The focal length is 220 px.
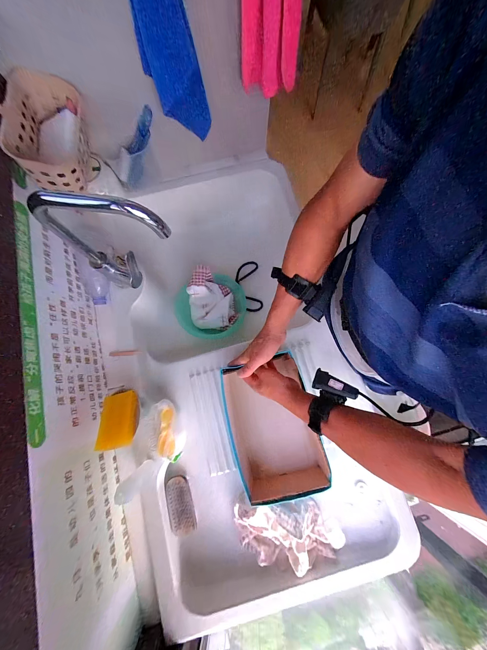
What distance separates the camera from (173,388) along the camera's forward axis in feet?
1.96

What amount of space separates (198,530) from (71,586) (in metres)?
0.26

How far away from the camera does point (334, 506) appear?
525 millimetres

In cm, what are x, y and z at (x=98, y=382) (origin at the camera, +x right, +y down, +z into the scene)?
(-34.9, 13.7, 53.0)

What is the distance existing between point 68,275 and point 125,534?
607mm

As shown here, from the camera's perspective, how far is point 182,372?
0.62 meters

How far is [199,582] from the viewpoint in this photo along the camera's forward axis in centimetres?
48.8

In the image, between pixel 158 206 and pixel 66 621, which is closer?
pixel 66 621

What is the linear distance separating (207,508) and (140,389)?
0.33 meters

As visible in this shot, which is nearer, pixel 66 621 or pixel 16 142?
pixel 66 621

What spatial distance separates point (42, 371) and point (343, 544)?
0.71 meters

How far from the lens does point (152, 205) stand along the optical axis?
670 millimetres

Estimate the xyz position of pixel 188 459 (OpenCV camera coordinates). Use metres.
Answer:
(-0.140, 0.344, 0.565)

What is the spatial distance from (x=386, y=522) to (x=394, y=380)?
447 millimetres

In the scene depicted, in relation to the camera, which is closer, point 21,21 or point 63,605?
point 63,605

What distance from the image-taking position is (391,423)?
0.32 meters

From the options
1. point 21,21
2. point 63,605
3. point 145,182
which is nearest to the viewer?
point 63,605

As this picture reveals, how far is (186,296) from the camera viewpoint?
73.8cm

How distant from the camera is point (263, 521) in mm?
487

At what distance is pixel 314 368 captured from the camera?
1.857ft

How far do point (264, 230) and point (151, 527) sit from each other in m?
0.95

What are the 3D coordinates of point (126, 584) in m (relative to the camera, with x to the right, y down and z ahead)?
(-0.246, 0.546, 0.465)

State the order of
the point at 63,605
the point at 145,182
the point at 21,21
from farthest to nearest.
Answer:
the point at 145,182 → the point at 21,21 → the point at 63,605
